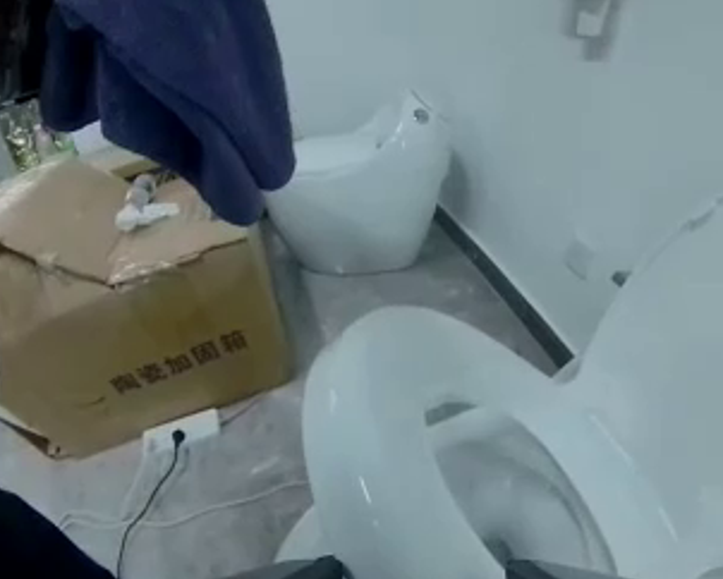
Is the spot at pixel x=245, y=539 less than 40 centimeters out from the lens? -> No.
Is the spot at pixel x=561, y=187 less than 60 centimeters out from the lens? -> No.
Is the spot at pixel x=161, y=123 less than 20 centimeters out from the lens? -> Yes.
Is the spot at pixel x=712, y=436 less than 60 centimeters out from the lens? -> Yes.
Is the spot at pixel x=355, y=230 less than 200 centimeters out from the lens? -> Yes.
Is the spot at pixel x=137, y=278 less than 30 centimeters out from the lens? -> No.
